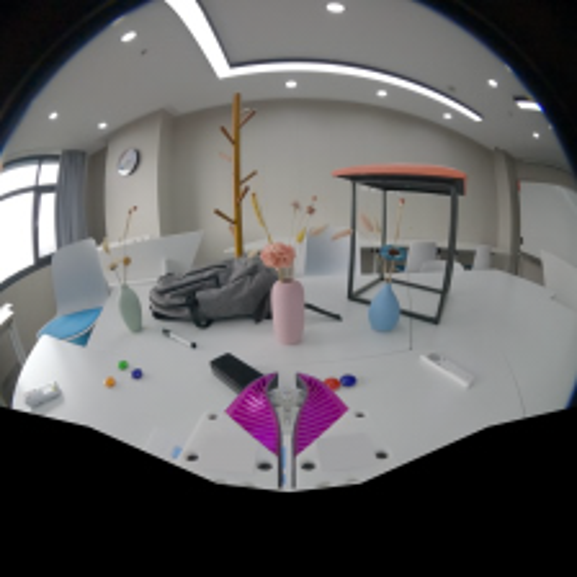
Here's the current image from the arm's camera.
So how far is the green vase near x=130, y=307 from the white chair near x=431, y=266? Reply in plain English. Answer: It's about 156.3 centimetres.
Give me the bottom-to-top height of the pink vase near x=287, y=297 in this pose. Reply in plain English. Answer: It stands 14.6 centimetres high.
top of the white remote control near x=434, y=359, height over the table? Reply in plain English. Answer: Its top is 1.8 centimetres up.
